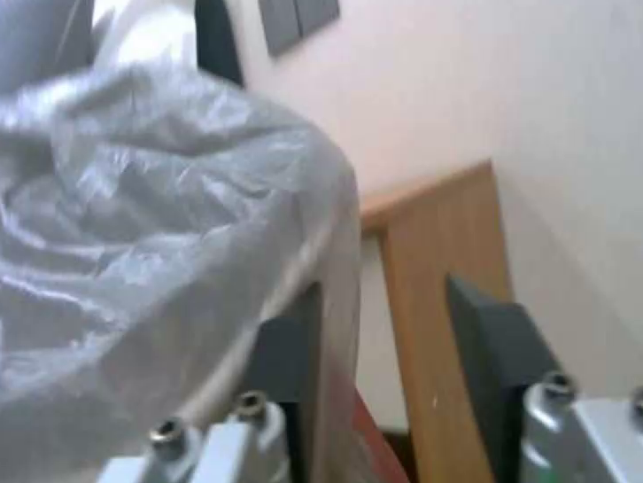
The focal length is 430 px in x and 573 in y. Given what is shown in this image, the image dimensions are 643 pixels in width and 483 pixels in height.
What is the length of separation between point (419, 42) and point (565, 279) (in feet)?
1.145

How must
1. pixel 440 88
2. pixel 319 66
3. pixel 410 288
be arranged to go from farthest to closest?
pixel 319 66, pixel 440 88, pixel 410 288

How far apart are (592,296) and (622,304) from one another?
0.123 feet

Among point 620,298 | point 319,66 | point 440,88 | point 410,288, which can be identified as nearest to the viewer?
point 410,288

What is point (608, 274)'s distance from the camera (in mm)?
559

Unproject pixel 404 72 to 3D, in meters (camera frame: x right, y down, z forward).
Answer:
(0.136, -0.206, 0.703)

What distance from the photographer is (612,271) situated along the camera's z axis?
0.556 meters

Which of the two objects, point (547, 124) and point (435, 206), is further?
point (547, 124)

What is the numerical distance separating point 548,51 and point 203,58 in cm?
62.6

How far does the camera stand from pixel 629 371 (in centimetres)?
56.1

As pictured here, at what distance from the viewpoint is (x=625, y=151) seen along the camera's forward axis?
1.731ft

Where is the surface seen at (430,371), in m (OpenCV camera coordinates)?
(0.110, 0.098, 0.421)

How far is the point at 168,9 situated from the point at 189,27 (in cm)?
4.3

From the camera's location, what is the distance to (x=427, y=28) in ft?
2.187

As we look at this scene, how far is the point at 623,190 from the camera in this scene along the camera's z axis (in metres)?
0.534

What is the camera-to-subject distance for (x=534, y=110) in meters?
0.588

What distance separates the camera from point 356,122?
0.774 metres

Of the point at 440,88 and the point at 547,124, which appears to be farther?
the point at 440,88

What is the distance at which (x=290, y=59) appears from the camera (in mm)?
843

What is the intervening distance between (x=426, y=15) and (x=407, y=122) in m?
0.125

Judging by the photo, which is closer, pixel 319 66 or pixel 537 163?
pixel 537 163

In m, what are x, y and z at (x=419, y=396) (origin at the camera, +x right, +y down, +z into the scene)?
(0.093, 0.111, 0.398)

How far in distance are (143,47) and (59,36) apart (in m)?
0.129
